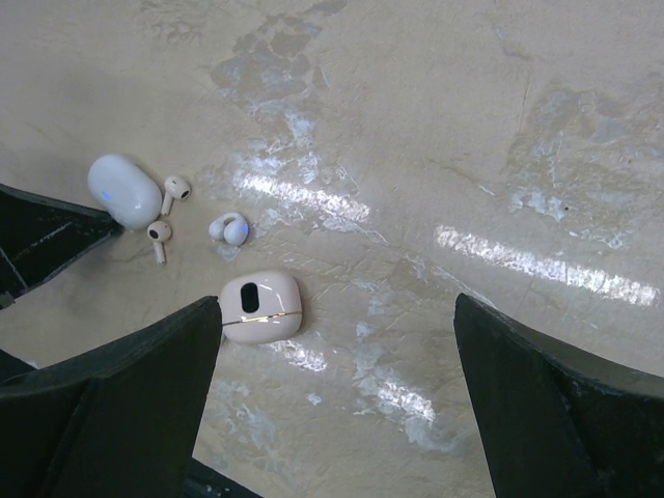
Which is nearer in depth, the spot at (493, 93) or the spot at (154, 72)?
spot at (493, 93)

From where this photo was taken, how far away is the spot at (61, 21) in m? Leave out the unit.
0.365

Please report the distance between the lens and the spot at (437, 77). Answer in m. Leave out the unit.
0.257

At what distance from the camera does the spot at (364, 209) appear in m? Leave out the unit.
0.261

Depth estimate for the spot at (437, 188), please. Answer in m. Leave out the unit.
0.249

